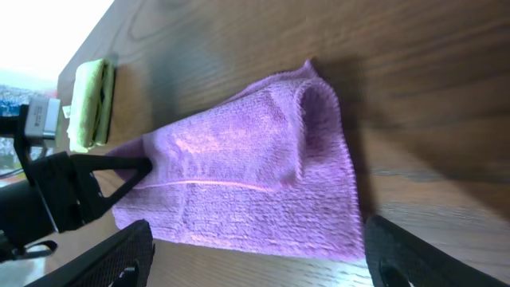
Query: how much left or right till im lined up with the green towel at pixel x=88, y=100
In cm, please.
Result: 26.6 centimeters left
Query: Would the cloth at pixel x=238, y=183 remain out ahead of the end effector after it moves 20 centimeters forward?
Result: nope
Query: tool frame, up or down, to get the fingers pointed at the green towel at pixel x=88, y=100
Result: down
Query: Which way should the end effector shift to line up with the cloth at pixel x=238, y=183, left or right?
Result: left
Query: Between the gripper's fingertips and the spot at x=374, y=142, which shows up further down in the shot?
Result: the gripper's fingertips
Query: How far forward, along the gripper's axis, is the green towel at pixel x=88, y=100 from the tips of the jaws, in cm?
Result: ~33.0 centimeters
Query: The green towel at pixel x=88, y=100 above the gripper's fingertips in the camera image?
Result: yep
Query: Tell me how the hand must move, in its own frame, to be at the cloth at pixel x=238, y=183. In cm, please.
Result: 1.1 centimeters left, then 3.9 centimeters down, then 9.4 centimeters forward
